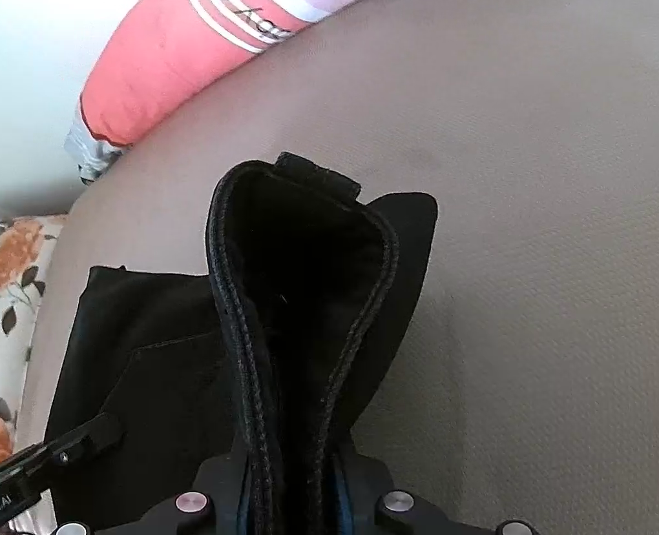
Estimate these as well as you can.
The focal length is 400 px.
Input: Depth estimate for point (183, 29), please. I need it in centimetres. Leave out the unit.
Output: 37.4
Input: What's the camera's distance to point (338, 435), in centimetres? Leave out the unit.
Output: 9.4
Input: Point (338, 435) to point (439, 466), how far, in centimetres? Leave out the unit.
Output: 8.5
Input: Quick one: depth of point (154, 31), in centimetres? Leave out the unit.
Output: 38.8
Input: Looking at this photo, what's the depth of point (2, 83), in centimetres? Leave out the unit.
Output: 48.1
